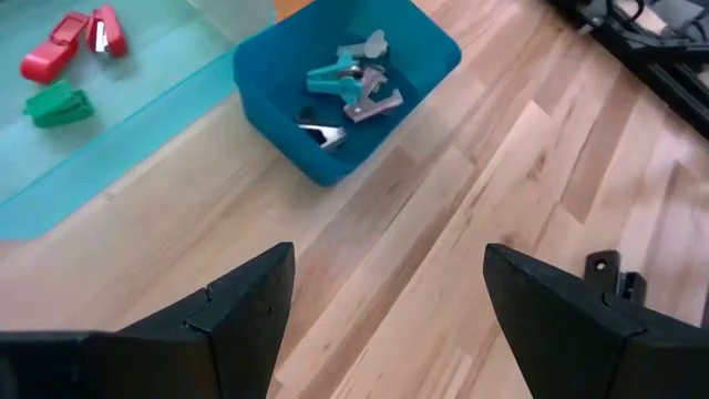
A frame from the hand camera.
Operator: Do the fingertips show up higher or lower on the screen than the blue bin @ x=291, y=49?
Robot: lower
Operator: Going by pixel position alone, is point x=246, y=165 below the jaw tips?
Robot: no
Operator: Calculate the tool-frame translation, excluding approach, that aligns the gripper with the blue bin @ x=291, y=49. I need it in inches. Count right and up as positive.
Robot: (-2.8, 3.0)
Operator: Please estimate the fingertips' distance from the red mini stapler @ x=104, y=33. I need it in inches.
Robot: 12.8
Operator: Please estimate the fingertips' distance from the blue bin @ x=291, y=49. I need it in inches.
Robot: 10.9
